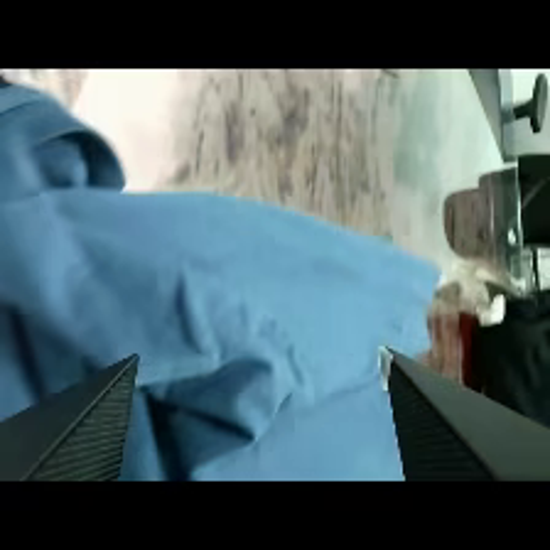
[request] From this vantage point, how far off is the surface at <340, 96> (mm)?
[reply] 588
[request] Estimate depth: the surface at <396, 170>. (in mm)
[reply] 677
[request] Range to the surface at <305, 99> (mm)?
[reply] 539
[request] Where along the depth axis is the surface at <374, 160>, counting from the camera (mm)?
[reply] 637
